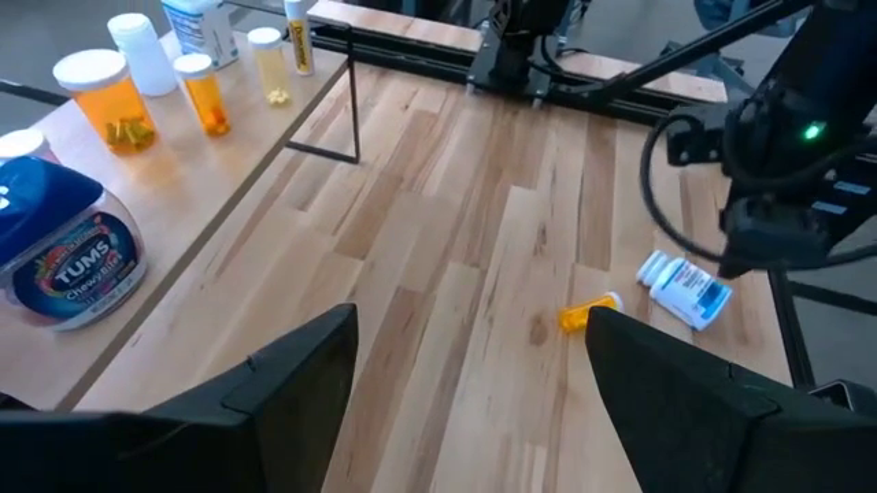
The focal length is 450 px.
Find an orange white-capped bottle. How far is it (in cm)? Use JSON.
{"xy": [573, 315], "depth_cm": 44.8}
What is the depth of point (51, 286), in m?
0.23
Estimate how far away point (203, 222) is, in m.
0.32
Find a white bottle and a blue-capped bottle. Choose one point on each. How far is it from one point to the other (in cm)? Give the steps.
White bottle: pixel (687, 292), depth ≈ 44.4 cm
Blue-capped bottle: pixel (71, 245), depth ≈ 22.8 cm
Offset across the image ≈ 44.1 cm
Depth offset = 44.4 − 22.8 = 21.6 cm
Total distance = √(offset across the image² + depth offset²) = √(44.1² + 21.6²) = 49.1 cm
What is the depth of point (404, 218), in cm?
53.0
